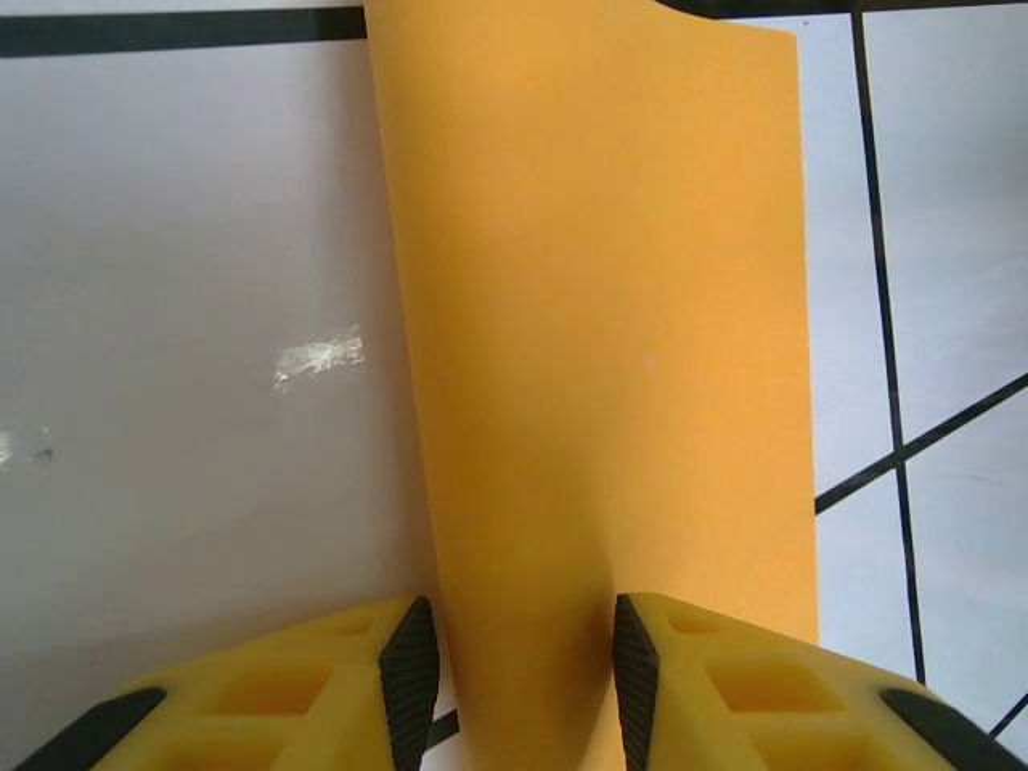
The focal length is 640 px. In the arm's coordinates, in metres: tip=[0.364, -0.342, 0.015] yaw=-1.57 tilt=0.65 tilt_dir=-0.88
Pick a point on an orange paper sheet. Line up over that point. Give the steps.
Orange paper sheet: at (595, 167)
Spot straight below the gripper: (520, 620)
Gap right in the image ≈ 0.013 m
Gap up in the image ≈ 0.067 m
Image right, in the arm's axes = (cos(yaw), sin(yaw)) = (cos(-1.57), sin(-1.57)) = (0.001, -1.000)
Image up, in the arm's axes = (-sin(yaw), cos(yaw)) = (1.000, 0.001)
Move = gap right * image right + gap up * image up = 0.013 * (0.001, -1.000) + 0.067 * (1.000, 0.001) = (0.067, -0.013) m
New position = tip + move = (0.364, -0.342) + (0.067, -0.013) = (0.431, -0.355) m
Length of the move = sqrt(0.067^2 + (-0.013)^2) = 0.068 m
Lined up already (within 0.02 m)? 0.068 >= 0.02, so no
